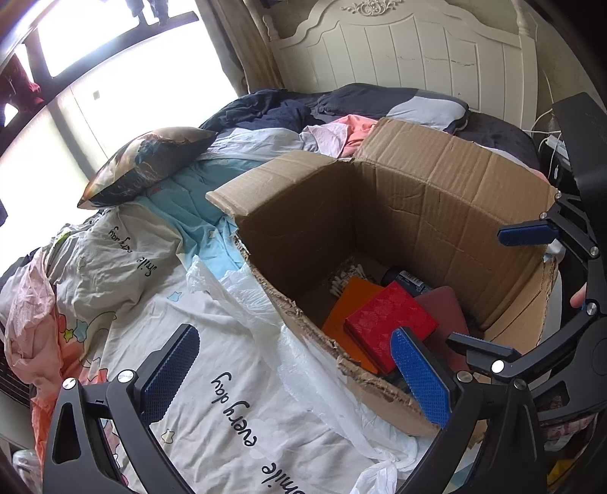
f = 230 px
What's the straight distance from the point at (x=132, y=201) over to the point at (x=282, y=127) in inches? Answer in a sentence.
It's about 18.0 inches.
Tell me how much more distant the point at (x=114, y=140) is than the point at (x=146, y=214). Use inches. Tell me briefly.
About 14.5 inches further away.
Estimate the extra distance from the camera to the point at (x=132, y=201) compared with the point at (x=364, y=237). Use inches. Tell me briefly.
Estimated 6.3 inches.
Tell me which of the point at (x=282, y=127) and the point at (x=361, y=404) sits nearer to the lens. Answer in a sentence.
The point at (x=361, y=404) is in front.
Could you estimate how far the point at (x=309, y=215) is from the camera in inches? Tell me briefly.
About 10.2 inches.
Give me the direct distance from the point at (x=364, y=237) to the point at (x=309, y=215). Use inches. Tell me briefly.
Approximately 4.2 inches.
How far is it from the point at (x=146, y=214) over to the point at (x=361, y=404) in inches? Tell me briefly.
Roughly 22.1 inches in a straight line.
